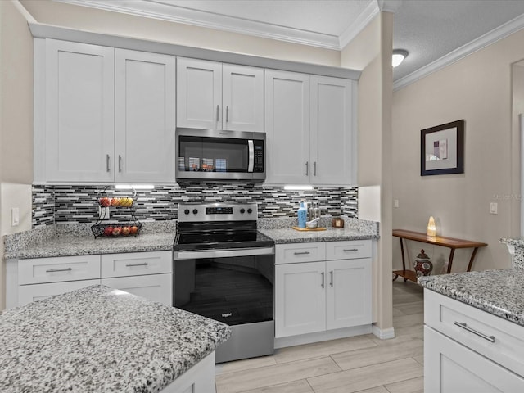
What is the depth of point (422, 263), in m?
3.498
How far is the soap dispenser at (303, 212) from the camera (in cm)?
289.1
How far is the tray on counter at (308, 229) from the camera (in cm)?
282.0
